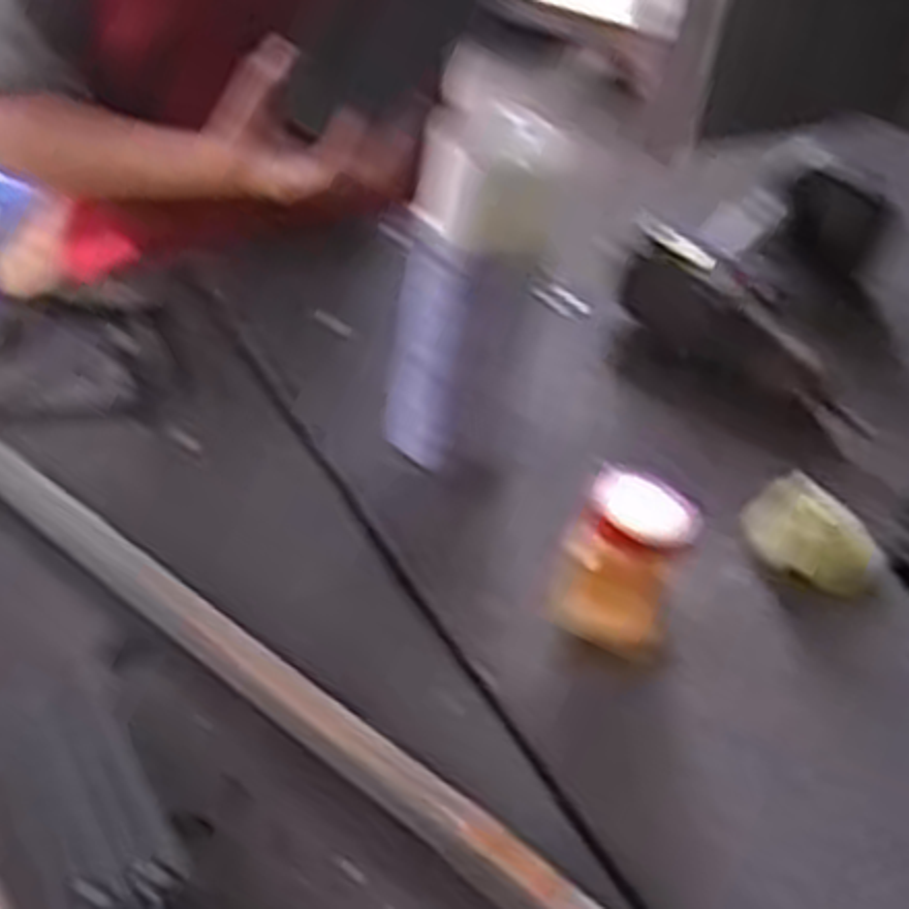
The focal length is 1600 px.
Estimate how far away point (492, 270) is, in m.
0.85
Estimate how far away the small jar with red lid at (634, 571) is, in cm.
80.9
